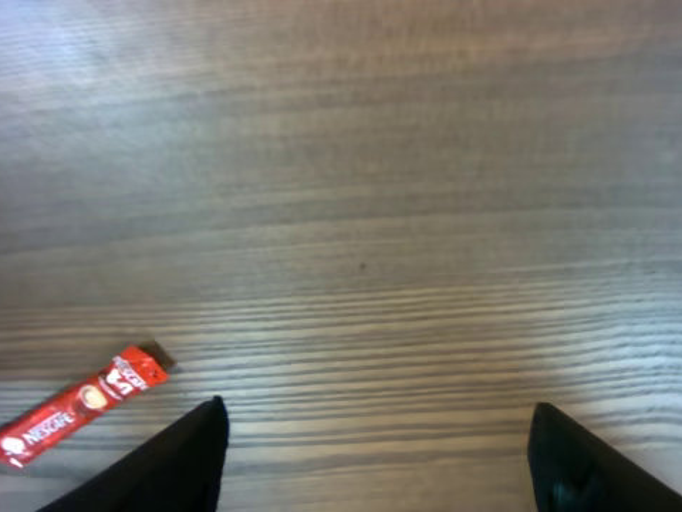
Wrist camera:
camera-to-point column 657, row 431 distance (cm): 31
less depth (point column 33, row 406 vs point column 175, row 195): point column 175, row 195
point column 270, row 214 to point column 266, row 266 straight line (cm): 3
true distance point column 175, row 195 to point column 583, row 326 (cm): 27
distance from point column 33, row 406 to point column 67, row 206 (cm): 15
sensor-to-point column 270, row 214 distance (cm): 28
